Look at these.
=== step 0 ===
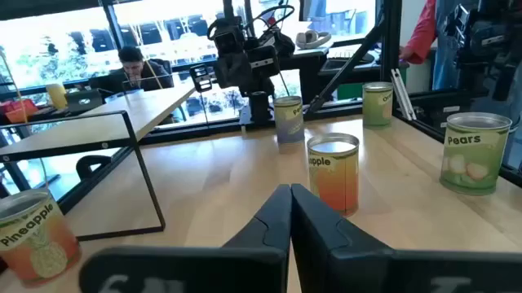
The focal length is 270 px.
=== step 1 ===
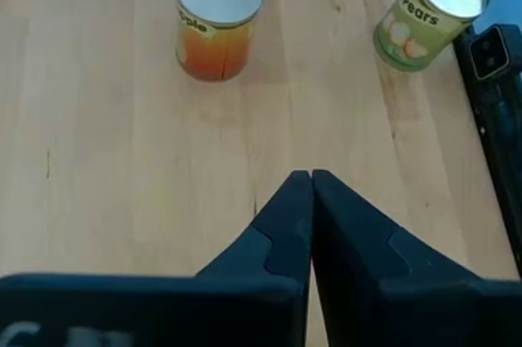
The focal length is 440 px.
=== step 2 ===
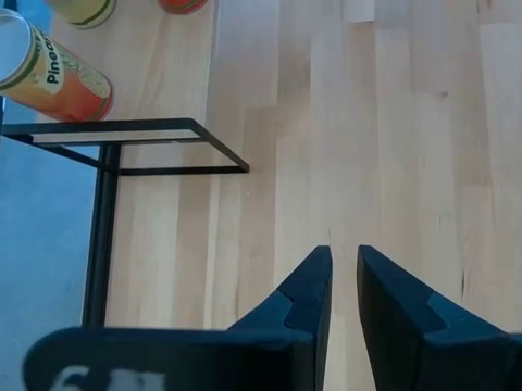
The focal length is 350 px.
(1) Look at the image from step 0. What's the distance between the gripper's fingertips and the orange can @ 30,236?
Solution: 34.1 centimetres.
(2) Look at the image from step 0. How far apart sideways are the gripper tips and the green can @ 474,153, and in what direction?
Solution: Right 26.4 centimetres.
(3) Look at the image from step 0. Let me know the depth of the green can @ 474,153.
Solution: 34.0 centimetres.
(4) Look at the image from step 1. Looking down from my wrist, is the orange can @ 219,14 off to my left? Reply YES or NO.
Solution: YES.
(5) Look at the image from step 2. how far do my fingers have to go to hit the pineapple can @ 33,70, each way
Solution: Left 23.9 centimetres; up 5.7 centimetres; forward 21.0 centimetres.
